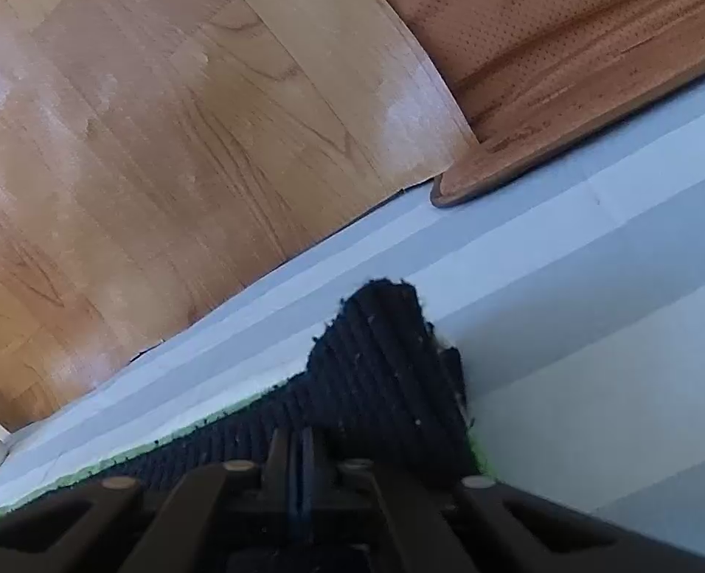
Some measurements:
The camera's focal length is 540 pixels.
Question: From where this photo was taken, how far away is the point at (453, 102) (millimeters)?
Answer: 404 mm

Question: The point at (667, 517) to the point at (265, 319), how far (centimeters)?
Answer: 32.0 cm

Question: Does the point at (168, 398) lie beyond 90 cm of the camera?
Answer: No

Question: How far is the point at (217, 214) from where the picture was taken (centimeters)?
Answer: 50.7 cm

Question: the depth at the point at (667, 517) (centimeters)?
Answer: 10.2 cm

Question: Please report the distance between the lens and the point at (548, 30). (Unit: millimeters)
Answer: 376 mm

